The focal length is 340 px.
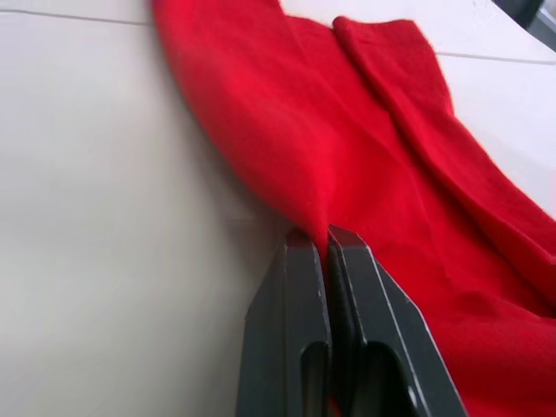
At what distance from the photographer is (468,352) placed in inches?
3.18

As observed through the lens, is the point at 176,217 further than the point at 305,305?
Yes

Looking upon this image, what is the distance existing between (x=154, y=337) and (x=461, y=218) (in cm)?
12.2

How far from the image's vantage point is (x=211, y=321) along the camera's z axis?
0.284 feet

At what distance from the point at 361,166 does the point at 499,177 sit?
76mm

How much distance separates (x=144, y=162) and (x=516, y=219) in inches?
5.94

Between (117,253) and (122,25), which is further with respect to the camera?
(122,25)

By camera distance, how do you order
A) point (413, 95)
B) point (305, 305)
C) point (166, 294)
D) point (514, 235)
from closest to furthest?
point (305, 305) → point (166, 294) → point (514, 235) → point (413, 95)

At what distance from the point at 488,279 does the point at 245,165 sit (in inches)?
3.72

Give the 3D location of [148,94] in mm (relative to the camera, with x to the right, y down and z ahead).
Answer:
(-48, -42, 126)

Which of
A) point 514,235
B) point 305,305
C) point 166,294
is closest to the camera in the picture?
point 305,305

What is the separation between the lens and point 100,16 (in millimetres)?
145

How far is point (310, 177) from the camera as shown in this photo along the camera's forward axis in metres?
0.098

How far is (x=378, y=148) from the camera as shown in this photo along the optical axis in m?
0.144

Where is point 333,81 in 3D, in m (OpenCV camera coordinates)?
(0.028, -0.065, 0.176)

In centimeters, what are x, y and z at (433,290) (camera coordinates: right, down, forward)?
(4.7, 2.5, 10.3)

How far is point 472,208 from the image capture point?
0.140 metres

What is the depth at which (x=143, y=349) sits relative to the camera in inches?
3.09

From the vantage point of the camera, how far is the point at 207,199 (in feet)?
0.347

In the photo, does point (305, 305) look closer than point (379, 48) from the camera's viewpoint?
Yes

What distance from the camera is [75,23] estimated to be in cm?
13.8

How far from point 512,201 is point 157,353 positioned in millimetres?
156

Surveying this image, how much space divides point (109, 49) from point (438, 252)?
0.148 meters
